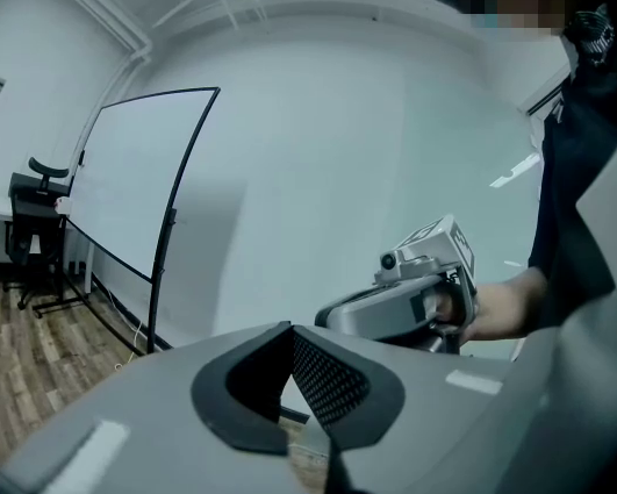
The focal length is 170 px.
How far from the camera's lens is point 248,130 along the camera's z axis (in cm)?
100.1

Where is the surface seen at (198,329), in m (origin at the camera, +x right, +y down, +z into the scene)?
(-0.776, 0.603, 1.050)

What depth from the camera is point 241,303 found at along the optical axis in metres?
1.02

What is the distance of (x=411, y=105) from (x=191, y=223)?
1.68m

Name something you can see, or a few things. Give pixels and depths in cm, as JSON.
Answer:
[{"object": "whiteboard", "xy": [133, 184], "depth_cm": 56.4}]

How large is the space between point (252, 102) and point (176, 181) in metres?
0.90

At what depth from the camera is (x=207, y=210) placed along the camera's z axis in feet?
3.39

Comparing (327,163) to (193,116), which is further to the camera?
(327,163)

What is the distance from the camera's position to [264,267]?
3.283 ft

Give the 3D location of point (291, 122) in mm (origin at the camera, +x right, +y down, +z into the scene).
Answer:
(-96, -789, 965)

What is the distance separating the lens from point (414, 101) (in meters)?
0.86

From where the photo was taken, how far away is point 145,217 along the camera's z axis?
1.855 feet

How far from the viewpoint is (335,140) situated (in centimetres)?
93.6

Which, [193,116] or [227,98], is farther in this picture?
[227,98]

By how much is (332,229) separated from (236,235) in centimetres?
57.8

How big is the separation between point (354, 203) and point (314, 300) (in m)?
0.58

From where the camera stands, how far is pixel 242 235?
3.320 ft
